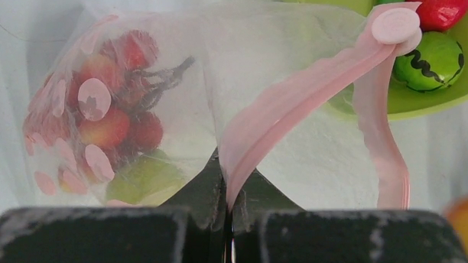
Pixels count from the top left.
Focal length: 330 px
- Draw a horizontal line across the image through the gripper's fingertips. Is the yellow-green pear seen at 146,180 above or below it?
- Below
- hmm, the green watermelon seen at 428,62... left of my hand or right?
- Right
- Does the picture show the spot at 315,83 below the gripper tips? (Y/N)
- N
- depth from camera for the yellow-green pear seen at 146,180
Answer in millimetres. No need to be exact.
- Approx. 359 mm
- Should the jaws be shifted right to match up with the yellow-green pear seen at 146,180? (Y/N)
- N
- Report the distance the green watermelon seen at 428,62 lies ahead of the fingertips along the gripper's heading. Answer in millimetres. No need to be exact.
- Approx. 225 mm
